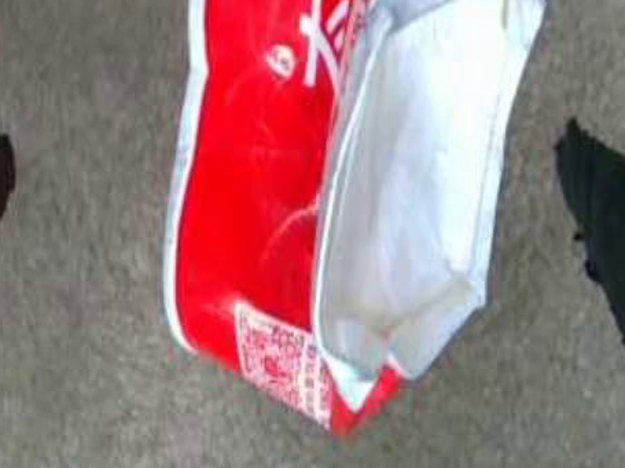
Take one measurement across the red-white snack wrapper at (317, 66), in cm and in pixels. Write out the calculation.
Actual size ≈ 10.0 cm
Edge pixels: (190, 43), (511, 101)
Apparent size = √((511 - 190)² + (101 - 43)²) = 326 px
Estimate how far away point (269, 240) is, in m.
0.212
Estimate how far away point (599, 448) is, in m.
0.201
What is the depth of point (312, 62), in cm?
20.4
